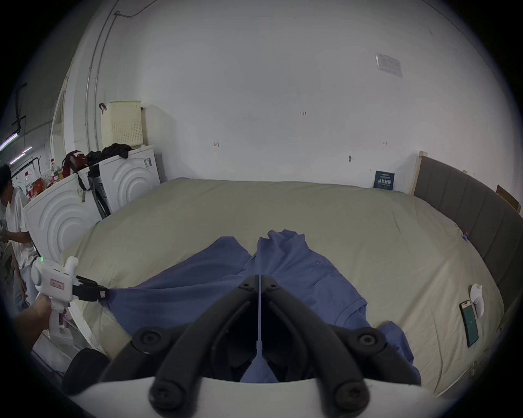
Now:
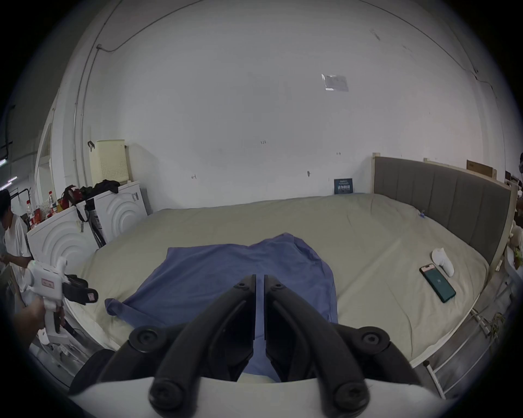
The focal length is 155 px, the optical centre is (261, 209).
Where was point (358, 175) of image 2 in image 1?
[401, 172]
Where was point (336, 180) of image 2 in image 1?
[378, 172]
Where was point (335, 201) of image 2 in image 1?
[376, 197]
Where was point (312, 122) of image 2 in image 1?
[362, 101]
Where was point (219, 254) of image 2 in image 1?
[241, 252]
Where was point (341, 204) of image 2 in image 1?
[383, 203]
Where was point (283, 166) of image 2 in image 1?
[323, 145]
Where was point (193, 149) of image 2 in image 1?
[218, 113]
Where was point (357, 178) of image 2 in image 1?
[399, 174]
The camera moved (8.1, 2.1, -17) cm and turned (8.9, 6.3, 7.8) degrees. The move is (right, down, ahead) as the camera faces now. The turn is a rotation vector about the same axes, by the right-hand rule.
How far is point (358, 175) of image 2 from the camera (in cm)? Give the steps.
Match in image 1: (401, 172)
Lens distortion: too large to triangulate
Depth by eye ≈ 116.9 cm
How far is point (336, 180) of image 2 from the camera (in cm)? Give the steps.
Match in image 1: (378, 172)
Lens distortion: too large to triangulate
Depth by eye ≈ 120.3 cm
